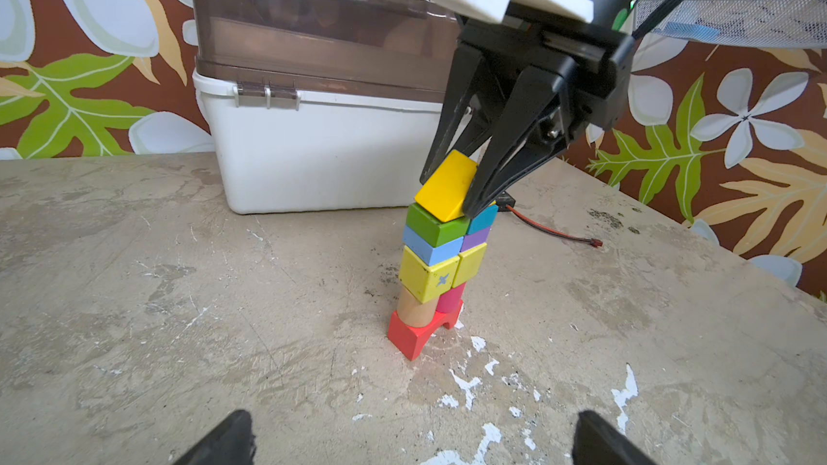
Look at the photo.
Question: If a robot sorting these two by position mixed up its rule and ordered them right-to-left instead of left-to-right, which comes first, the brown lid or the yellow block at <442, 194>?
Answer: the yellow block

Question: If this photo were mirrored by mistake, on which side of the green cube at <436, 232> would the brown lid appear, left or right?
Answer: right

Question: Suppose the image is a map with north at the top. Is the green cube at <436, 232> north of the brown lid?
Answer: no

